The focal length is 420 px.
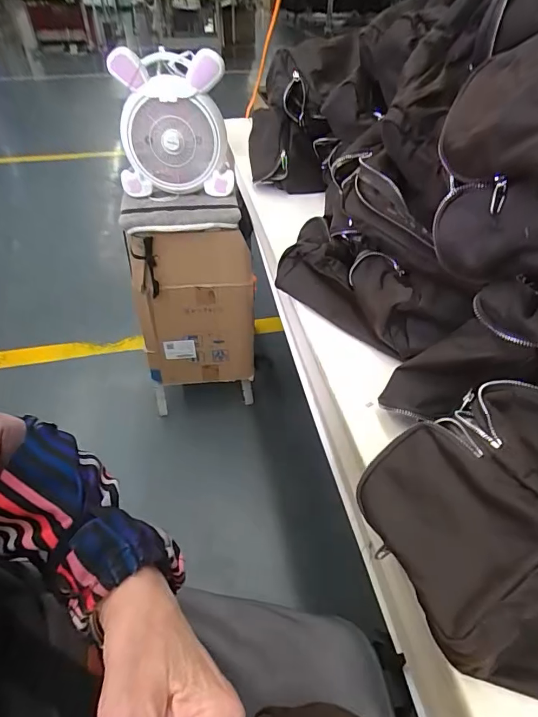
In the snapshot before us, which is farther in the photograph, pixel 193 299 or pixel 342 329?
pixel 193 299

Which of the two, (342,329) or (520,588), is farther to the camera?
(342,329)

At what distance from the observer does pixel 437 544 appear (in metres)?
0.280

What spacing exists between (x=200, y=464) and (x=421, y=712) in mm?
1002

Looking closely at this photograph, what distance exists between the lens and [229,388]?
1274 millimetres

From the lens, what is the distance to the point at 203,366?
1146mm

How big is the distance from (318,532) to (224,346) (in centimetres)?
56.0

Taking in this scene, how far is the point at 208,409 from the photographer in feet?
4.251

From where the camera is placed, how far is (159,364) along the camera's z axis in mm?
1130

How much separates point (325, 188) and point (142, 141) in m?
0.409

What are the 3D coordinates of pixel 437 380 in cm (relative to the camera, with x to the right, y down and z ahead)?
(15.6, 2.1, 39.1)

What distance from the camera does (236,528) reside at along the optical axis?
48.09 inches

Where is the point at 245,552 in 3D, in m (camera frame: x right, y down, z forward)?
(-0.066, 0.544, 1.187)

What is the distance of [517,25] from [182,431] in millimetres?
1173

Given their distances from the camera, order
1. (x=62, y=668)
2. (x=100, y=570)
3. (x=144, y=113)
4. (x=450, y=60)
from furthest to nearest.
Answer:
(x=144, y=113)
(x=450, y=60)
(x=62, y=668)
(x=100, y=570)

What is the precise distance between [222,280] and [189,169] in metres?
0.274

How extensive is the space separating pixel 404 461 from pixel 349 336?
0.204 meters

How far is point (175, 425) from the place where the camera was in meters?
1.297

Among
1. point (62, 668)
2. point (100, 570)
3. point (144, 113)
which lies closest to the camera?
point (100, 570)

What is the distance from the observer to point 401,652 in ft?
1.195

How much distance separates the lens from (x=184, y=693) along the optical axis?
17.4 cm

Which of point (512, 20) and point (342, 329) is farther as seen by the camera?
point (342, 329)

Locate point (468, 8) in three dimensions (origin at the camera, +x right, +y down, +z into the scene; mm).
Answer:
(201, -353, 427)
